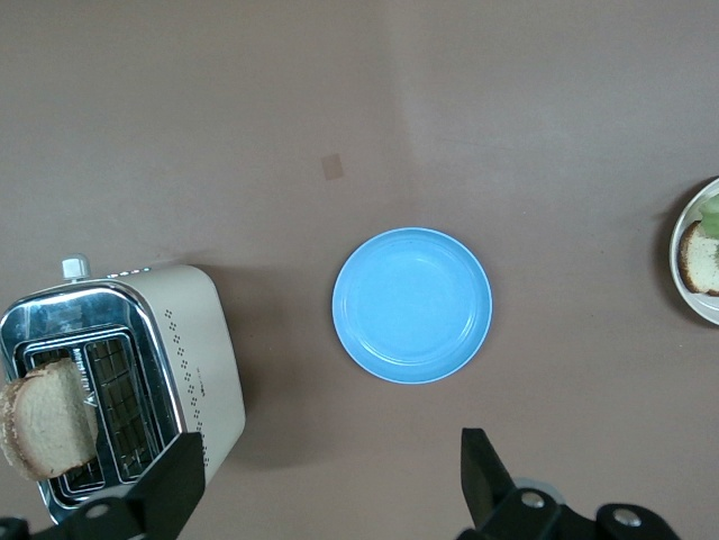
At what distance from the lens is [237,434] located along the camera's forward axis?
543 millimetres

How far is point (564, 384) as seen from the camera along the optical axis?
1.874 feet

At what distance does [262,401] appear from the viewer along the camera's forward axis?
1.927 ft

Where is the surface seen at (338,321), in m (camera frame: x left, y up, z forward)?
(0.031, -0.058, 0.550)

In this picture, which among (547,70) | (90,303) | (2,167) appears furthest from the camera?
(2,167)

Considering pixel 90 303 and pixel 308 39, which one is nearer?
pixel 90 303

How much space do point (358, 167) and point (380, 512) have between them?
0.469 meters

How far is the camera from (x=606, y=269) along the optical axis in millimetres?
553

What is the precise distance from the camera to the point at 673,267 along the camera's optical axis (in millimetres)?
534

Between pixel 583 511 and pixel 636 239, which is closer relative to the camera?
pixel 636 239

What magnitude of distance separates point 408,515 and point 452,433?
134 millimetres

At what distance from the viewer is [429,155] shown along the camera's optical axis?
21.41 inches

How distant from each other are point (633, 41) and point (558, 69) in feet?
0.303

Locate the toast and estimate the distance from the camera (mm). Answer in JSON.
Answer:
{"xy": [46, 422], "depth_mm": 384}

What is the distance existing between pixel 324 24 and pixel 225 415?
484mm

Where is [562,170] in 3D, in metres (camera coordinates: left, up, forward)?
(-0.249, 0.130, 0.541)

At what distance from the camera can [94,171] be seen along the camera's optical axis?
560 mm

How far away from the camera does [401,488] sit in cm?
59.5
